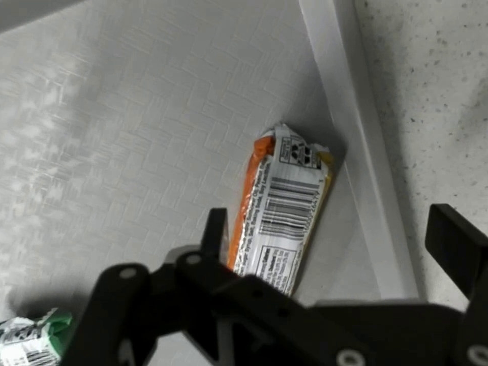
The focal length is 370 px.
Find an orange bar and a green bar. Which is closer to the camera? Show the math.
Orange bar: at (285, 204), depth ≈ 18.8 cm
Green bar: at (31, 340), depth ≈ 20.9 cm
Comparison: 18.8 < 20.9
Answer: orange bar
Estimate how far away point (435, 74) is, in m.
0.199
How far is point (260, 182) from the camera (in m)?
0.184
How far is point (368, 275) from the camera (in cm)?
24.0
